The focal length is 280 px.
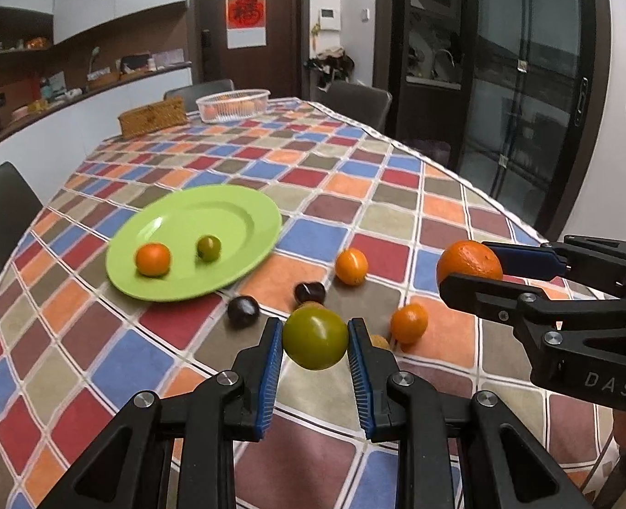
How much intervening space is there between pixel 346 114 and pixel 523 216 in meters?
0.979

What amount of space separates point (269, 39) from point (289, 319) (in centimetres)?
260.4

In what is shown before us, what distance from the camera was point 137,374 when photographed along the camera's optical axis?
0.607ft

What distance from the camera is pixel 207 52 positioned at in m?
1.766

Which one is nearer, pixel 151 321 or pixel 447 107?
pixel 151 321

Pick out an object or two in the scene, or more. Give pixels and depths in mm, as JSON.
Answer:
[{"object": "small green fruit", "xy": [209, 247], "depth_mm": 274}, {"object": "green plate", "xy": [226, 212], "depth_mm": 358}]

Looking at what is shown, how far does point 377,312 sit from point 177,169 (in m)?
0.483

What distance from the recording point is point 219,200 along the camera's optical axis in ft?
1.214

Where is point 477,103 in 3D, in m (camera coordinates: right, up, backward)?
(0.843, 0.777, -1.114)

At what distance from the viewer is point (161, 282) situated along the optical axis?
25.3 cm

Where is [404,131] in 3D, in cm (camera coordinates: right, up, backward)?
(74.3, 99.8, -205.3)

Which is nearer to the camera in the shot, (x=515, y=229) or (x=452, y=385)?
(x=452, y=385)

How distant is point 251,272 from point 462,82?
1523 millimetres

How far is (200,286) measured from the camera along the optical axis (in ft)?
0.793

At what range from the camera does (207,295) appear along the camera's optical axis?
0.256m

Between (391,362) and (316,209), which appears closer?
(391,362)

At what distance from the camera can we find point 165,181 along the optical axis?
462mm

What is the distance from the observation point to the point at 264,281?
27.1 cm
